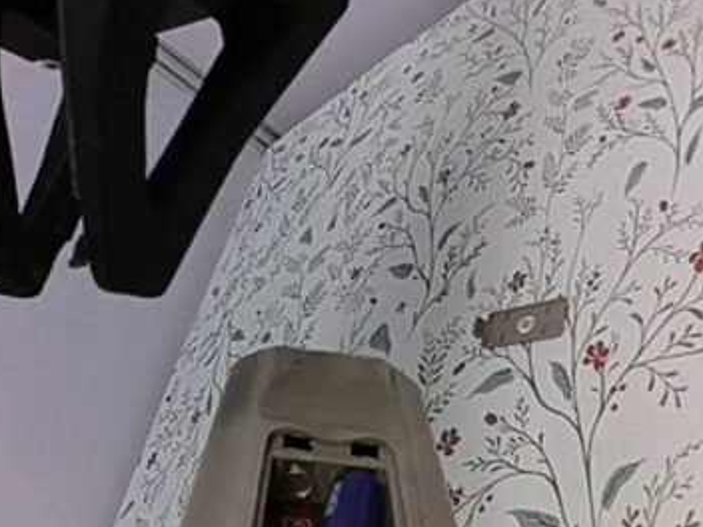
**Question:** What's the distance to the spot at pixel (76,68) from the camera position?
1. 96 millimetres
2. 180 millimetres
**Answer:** 1

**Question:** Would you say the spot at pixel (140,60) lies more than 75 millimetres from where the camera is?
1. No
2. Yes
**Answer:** 2

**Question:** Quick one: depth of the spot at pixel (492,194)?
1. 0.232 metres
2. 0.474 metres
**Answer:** 2

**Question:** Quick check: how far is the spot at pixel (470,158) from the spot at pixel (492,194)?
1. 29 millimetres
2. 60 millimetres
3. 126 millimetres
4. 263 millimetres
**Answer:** 2

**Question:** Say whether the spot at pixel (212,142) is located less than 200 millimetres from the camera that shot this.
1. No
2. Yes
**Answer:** 2

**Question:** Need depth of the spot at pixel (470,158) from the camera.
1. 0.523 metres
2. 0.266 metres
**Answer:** 1

